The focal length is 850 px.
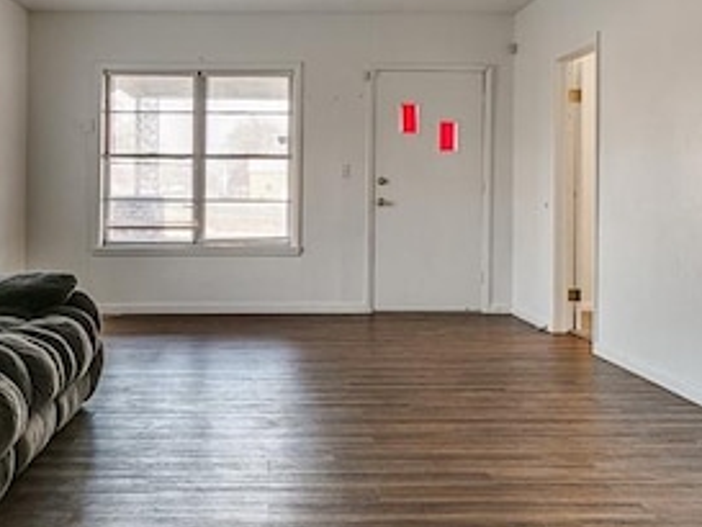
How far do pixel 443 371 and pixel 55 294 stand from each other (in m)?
2.26

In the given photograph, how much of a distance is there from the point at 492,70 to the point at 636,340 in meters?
2.95

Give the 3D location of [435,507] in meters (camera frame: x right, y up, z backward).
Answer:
(0.27, -0.79, -2.93)

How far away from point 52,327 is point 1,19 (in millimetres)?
3591

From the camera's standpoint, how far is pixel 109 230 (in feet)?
23.1

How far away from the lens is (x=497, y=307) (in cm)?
736

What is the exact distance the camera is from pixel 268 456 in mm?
3416

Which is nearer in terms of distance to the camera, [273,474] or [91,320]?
[273,474]

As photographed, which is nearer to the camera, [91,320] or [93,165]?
[91,320]

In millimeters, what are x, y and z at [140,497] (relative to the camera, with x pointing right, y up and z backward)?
(-722, -782, -2956)

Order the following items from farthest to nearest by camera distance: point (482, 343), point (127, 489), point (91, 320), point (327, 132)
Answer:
point (327, 132) > point (482, 343) > point (91, 320) > point (127, 489)

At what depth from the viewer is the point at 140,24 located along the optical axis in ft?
22.5

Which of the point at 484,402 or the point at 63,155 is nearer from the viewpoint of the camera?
the point at 484,402

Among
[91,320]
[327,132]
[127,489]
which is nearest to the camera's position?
[127,489]

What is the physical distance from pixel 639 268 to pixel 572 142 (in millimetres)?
1582

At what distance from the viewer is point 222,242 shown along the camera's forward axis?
7.15m

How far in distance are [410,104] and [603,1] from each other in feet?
6.89

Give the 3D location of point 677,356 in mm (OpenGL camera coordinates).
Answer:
(1662, -453, -4557)

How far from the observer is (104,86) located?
6.91m

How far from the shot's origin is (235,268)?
7138mm

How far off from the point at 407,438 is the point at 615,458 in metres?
0.82

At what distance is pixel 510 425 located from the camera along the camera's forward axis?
3953 millimetres

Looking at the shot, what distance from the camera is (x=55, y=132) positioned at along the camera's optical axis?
270 inches
